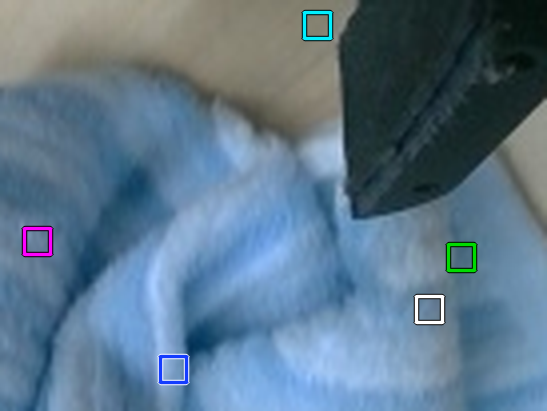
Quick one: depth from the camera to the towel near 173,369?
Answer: 14.3cm
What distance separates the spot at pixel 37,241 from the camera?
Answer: 14.0cm
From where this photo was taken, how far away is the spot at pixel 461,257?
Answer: 16.6cm
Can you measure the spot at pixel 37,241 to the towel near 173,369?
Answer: 3.1cm
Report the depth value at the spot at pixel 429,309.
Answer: 14.5cm
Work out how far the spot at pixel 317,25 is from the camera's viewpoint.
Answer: 15.9cm
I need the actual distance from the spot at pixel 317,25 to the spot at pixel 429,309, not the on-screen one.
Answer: 5.3cm
